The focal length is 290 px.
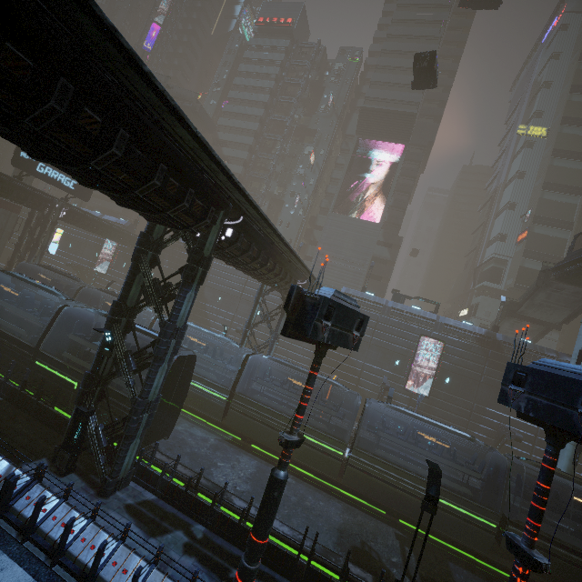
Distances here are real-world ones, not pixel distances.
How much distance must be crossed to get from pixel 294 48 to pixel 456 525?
73516 millimetres

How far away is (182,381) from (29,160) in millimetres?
28237

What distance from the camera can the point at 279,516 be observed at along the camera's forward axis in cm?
1441

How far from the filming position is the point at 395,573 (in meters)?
13.3

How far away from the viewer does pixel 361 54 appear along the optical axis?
185ft

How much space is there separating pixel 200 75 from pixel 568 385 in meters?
89.8

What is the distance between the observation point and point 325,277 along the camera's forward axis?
1923 inches

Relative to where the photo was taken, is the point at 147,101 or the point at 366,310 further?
the point at 366,310

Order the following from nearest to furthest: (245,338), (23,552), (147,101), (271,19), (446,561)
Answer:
1. (147,101)
2. (23,552)
3. (446,561)
4. (245,338)
5. (271,19)

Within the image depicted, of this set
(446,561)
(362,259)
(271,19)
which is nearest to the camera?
(446,561)

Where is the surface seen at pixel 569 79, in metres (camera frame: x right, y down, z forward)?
(48.10, -36.49, 50.22)

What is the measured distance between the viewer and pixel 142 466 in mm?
11859

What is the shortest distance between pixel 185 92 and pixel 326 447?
58345 millimetres

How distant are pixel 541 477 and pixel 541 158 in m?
64.6

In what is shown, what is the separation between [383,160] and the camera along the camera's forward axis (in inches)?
2608

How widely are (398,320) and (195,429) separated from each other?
2516cm

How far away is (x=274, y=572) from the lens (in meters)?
9.95

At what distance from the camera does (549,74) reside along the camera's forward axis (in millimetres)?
53312

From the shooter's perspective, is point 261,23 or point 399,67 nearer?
point 399,67

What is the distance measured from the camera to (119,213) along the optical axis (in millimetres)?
64438

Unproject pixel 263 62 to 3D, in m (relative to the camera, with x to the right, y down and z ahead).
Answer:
(-5.50, -45.34, 57.69)

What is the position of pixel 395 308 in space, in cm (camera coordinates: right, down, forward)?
(1261, 215, 3525)

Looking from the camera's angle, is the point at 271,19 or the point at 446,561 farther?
the point at 271,19
